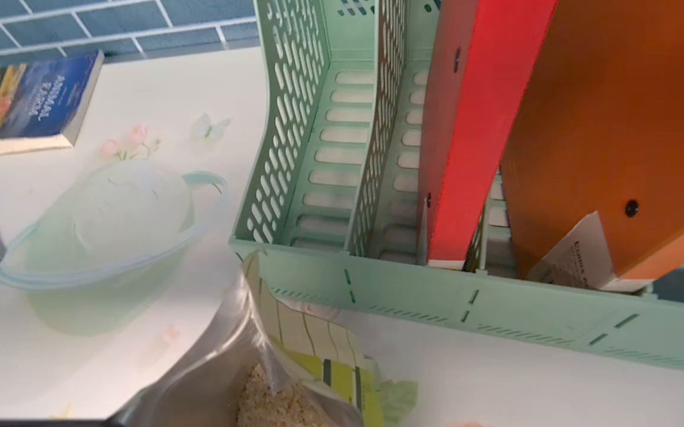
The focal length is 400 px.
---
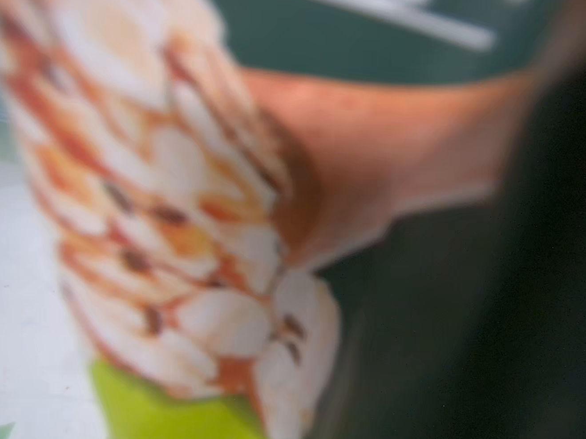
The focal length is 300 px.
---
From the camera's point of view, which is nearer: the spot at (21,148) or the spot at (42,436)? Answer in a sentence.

In this photo, of the spot at (21,148) and the spot at (42,436), the one closer to the camera is the spot at (42,436).

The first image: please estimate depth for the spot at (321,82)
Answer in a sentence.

By my estimate, the spot at (321,82) is 45.5 centimeters from the camera.

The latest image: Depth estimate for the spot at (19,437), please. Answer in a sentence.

The z-distance from the camera to the spot at (19,437) is 10.5 centimeters.

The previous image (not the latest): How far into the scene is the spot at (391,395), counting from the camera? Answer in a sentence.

By my estimate, the spot at (391,395) is 30.1 centimeters from the camera.

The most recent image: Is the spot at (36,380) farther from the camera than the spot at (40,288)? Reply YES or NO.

NO

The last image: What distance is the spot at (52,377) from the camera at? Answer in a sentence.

The spot at (52,377) is at a depth of 12.0 centimeters.

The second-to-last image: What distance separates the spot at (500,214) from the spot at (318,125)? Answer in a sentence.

As the crow flies, the spot at (500,214) to the spot at (318,125) is 19.7 centimeters.

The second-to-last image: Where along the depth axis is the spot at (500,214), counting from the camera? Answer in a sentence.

Looking through the camera, the spot at (500,214) is about 36.8 centimeters away.

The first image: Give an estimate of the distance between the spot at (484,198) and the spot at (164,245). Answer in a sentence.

The straight-line distance between the spot at (484,198) and the spot at (164,245) is 32.0 centimeters.

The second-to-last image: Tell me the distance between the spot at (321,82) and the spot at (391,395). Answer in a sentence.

In the real scene, the spot at (321,82) and the spot at (391,395) are separated by 30.7 centimeters, point to point.

